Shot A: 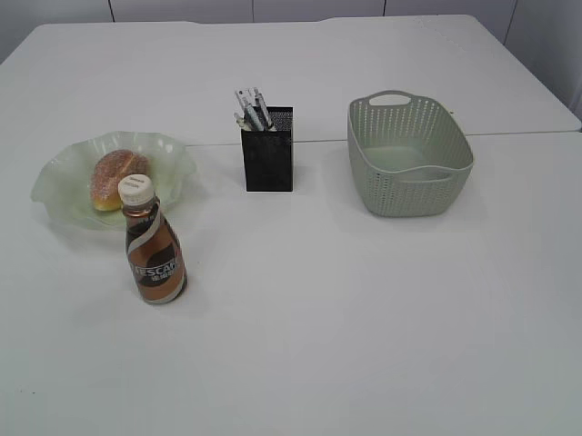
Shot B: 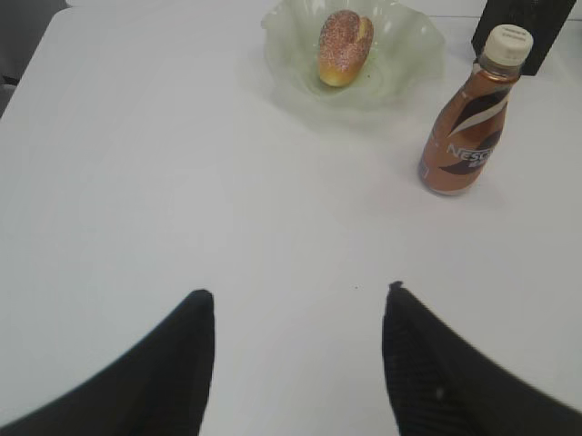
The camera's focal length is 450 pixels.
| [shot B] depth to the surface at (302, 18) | 54.2 centimeters |
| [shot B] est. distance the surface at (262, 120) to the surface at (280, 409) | 30.0 centimeters |
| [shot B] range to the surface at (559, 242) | 42.5 centimeters |
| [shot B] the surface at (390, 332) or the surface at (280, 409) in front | the surface at (390, 332) |
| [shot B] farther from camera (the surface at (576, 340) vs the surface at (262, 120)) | the surface at (262, 120) |
